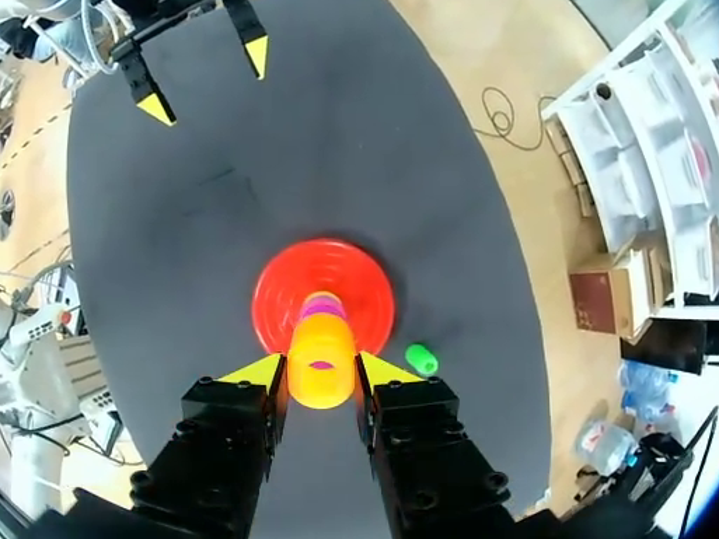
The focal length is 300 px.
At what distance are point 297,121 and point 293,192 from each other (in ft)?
0.341

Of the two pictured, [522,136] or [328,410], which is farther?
[522,136]

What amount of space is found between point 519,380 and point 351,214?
353mm

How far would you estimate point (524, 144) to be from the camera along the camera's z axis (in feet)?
3.817

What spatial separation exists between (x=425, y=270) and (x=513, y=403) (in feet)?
0.867

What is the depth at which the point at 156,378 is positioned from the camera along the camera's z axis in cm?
34.0

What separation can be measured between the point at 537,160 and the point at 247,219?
1.370 meters

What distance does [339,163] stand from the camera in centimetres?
36.5

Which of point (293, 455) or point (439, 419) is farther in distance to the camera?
point (293, 455)

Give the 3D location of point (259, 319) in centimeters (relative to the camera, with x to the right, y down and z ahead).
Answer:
(-11.7, 6.2, 33.7)

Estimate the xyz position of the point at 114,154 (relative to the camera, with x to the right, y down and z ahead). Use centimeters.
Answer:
(-39.5, -18.3, 33.1)

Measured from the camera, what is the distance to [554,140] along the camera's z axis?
3.864 ft

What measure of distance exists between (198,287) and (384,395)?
0.338 metres

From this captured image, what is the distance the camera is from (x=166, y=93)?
1.113ft

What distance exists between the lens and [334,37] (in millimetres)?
364

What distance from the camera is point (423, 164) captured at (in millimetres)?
375

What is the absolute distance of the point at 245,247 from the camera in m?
0.354

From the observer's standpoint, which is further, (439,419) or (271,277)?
(271,277)

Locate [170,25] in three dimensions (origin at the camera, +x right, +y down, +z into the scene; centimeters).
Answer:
(-15.8, -21.0, 14.9)

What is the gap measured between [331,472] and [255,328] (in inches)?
9.68

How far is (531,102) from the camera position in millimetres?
1176

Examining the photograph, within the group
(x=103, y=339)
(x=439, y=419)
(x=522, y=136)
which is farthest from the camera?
(x=522, y=136)

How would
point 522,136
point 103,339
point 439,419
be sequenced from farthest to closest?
point 522,136 → point 103,339 → point 439,419
